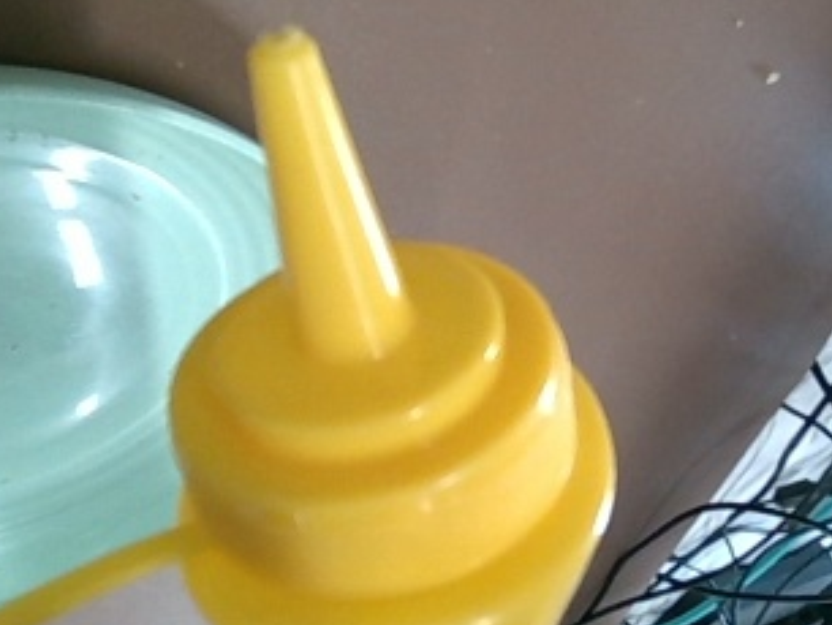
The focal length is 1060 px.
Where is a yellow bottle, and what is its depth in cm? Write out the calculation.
Position in the image: (392, 427)
Edges: (194, 594), (561, 340)
Span in the image = sqrt((561 - 194)^2 + (594 - 340)^2) = 446 px
Actual span: about 4.9 cm
Depth = focal length * actual span / span in the image = 1060 * 4.9 / 446 = 11.6 cm
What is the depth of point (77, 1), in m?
0.208
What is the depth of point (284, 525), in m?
0.107
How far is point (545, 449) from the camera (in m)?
0.114
